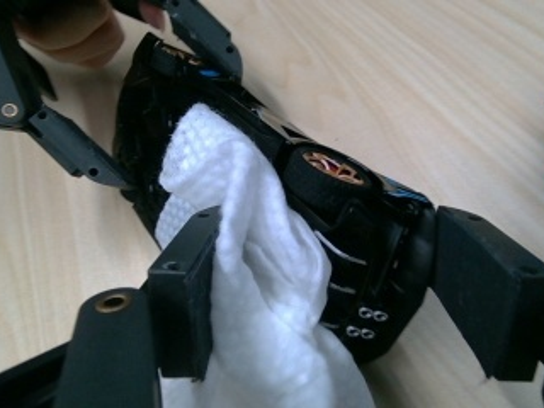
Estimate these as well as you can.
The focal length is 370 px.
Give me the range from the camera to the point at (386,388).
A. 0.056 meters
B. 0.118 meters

B. 0.118 meters

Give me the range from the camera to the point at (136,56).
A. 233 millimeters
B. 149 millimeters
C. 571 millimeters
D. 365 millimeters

B. 149 millimeters

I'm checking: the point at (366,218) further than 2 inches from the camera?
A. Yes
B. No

A. Yes

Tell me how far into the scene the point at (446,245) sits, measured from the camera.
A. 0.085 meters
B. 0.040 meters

A. 0.085 meters

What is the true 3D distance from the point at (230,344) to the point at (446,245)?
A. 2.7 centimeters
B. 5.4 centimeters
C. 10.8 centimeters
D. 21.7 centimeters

B. 5.4 centimeters

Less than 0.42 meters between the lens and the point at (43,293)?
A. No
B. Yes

B. Yes

